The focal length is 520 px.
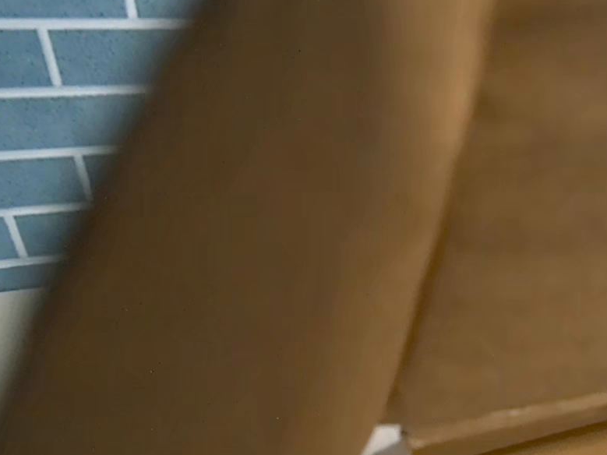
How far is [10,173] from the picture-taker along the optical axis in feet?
1.576

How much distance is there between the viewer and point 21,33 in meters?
0.450

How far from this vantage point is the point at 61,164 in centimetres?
48.4

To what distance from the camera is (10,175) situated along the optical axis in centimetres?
48.1

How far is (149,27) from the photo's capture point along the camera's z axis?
0.461 metres

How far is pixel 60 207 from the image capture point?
1.624 feet

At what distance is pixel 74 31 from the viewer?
45.5cm
